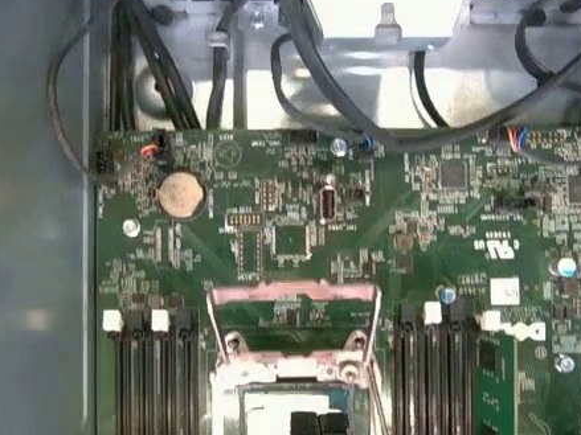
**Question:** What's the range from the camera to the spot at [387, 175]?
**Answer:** 23.9 centimeters.

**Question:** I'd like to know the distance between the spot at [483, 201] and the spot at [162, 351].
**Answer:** 15.9 centimeters.

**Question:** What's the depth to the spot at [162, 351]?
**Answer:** 23.0 centimeters.

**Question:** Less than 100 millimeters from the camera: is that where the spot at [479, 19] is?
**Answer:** No.

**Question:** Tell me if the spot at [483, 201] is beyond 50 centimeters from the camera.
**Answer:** No.

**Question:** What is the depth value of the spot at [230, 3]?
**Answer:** 24.5 centimeters.

